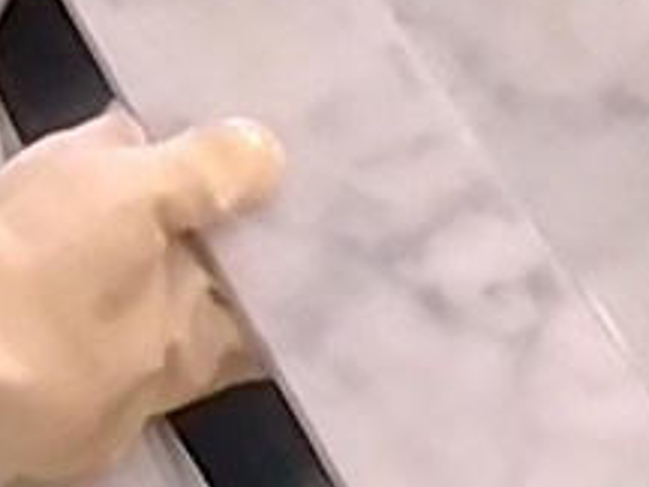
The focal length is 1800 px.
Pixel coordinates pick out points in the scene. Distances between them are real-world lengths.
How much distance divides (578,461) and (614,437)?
0.049 feet

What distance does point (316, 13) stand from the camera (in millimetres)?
604

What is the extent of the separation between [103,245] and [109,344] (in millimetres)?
28

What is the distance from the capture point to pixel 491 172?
0.59 meters

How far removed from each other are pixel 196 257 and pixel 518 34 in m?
0.14

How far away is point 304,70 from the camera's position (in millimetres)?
592

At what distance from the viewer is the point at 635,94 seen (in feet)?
1.98

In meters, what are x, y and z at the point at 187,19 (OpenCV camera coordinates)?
(-0.046, -0.075, 0.598)

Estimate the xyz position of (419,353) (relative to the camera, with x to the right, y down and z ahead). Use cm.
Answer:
(2.8, 3.2, 53.8)

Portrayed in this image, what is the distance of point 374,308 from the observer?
545 millimetres

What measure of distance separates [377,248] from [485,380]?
5.4 centimetres

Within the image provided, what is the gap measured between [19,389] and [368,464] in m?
0.11

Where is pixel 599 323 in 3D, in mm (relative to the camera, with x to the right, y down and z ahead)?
(83, 24, 558)

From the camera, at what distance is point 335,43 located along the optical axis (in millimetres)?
599

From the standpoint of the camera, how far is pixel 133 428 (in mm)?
534

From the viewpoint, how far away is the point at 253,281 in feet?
1.79

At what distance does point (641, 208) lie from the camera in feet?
1.91
